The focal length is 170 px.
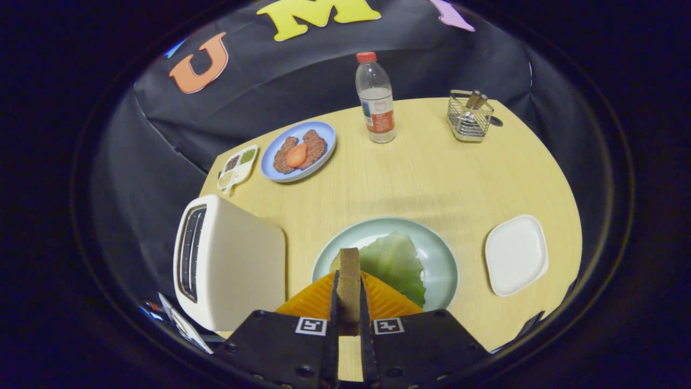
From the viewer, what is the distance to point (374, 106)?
26.9cm

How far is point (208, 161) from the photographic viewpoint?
2.158 feet

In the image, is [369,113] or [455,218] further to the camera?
[369,113]

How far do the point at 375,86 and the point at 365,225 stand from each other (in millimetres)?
259

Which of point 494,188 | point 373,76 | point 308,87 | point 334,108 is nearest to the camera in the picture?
point 373,76

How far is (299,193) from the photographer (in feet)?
1.129

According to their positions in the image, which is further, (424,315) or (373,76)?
(373,76)

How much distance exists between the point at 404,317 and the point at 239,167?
527 millimetres

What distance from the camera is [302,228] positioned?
29.9 centimetres

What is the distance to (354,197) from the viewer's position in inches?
12.17

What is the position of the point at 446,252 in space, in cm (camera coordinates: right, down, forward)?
(13.0, 8.6, 20.0)

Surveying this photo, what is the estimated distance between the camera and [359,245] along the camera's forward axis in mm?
249

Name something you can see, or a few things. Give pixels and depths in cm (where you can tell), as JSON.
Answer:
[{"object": "white tray", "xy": [515, 254]}, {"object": "pale green plate", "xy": [440, 254], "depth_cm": 20.6}, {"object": "leafy greens", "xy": [394, 265], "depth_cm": 20.9}, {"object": "toaster", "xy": [227, 262], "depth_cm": 14.7}, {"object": "worktop", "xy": [432, 172], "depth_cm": 29.6}]

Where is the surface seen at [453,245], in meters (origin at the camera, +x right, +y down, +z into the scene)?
(0.152, 0.083, 0.217)

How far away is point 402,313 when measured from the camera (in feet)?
0.235

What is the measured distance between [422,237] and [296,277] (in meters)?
0.211

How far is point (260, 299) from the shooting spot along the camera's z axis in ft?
0.556

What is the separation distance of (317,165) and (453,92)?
1.185 ft
